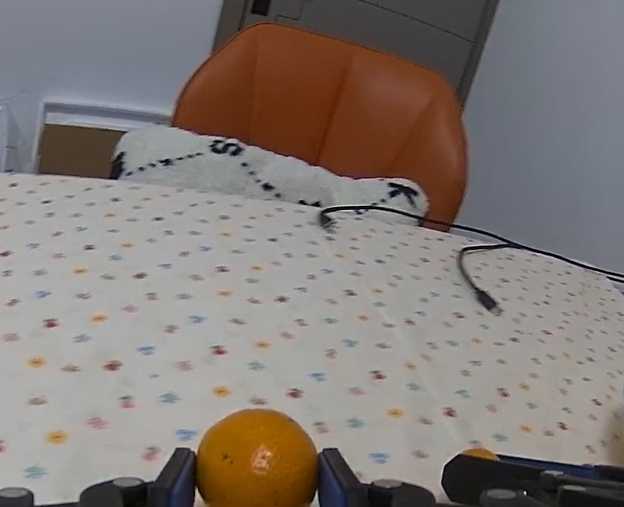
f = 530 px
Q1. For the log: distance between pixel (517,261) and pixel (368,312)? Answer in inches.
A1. 11.0 inches

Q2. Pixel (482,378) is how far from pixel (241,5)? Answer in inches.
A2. 56.9 inches

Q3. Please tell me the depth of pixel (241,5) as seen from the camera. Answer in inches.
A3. 57.0 inches

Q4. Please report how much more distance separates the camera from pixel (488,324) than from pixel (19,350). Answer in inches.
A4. 6.5 inches

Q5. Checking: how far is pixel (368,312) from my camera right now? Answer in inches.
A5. 13.5 inches

